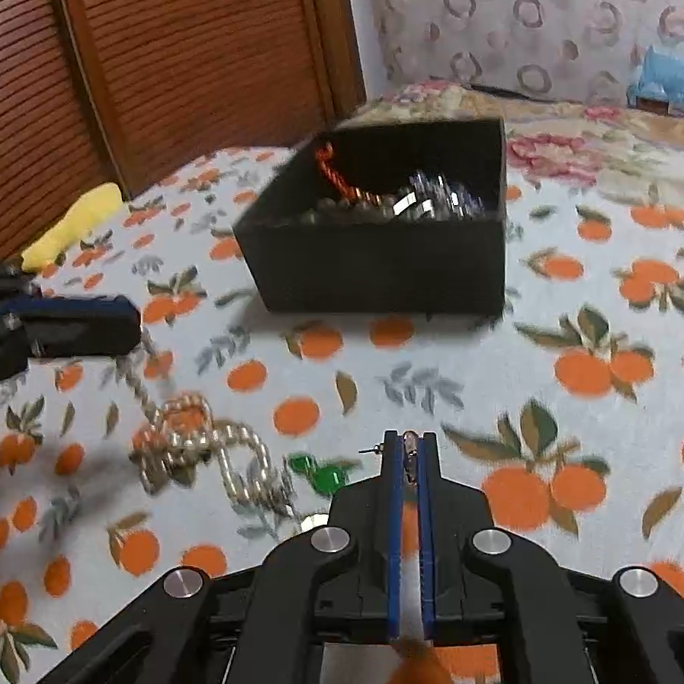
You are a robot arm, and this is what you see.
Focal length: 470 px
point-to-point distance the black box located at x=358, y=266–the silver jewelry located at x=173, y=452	12.2 cm.
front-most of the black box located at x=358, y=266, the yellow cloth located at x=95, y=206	The black box.
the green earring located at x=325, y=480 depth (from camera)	17.3 cm.
